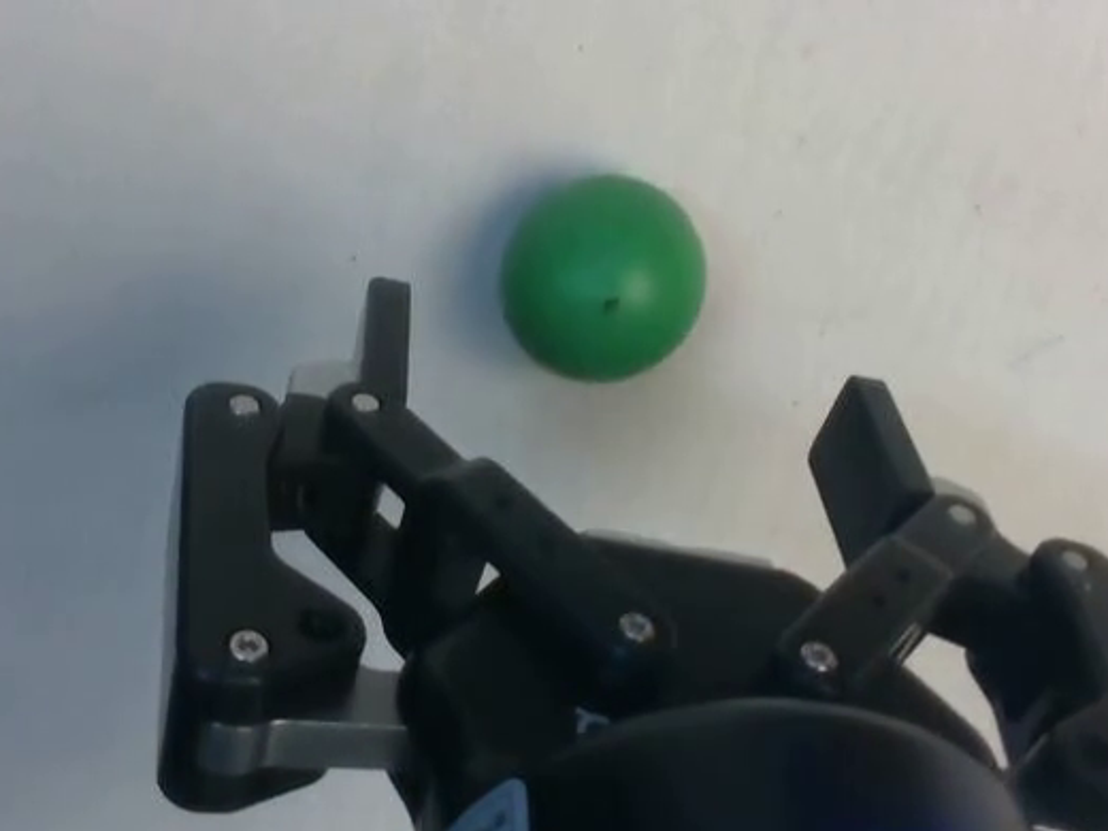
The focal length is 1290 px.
How wide is the ball @ x=601, y=275 from the gripper's point of view? Give it in centimetres. Just the number.
4
How far away does the ball @ x=601, y=275 sit from the point where this was shot? Give it in centimetres. Just the number.
26
